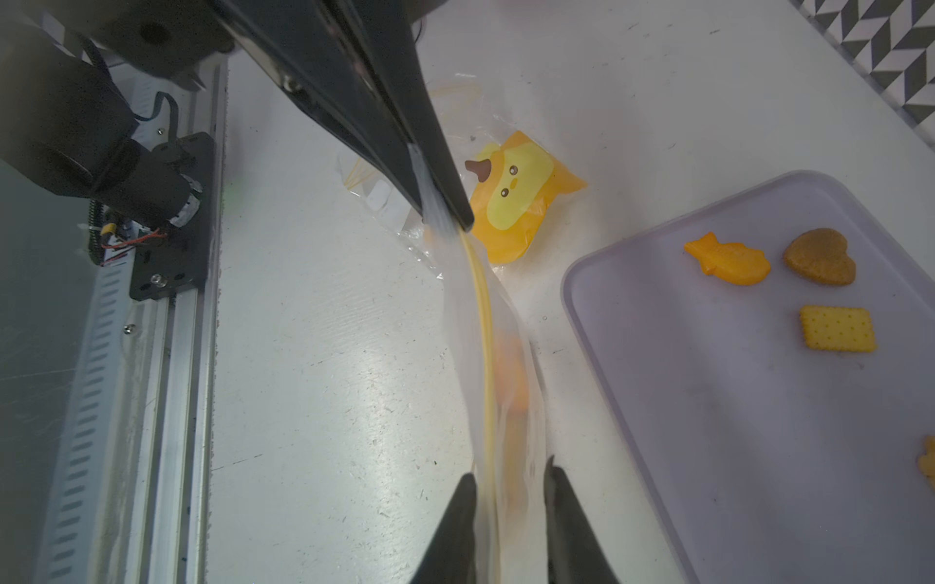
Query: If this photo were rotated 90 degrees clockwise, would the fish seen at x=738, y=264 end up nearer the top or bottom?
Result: bottom
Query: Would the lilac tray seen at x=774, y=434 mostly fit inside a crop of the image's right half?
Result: yes
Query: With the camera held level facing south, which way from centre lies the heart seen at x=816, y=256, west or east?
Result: west
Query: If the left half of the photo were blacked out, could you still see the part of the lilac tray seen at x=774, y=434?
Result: yes
